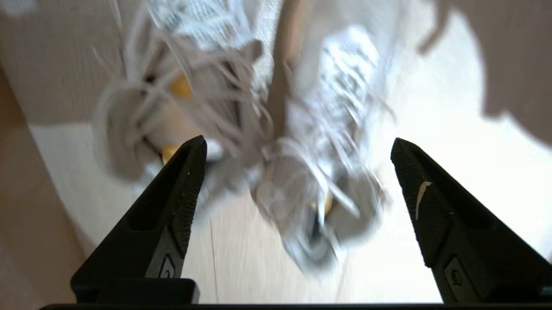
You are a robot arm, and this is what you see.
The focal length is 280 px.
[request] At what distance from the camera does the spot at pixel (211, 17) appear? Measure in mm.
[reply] Approximately 226 mm.
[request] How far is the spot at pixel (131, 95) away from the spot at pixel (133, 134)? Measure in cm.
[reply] Around 3.9 cm.
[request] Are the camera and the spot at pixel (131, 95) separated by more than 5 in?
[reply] yes
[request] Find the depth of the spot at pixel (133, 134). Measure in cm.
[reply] I'd say 26.8 cm.
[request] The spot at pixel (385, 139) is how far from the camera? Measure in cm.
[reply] 33.8 cm or so.
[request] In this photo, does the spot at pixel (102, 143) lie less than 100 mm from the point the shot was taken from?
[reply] no
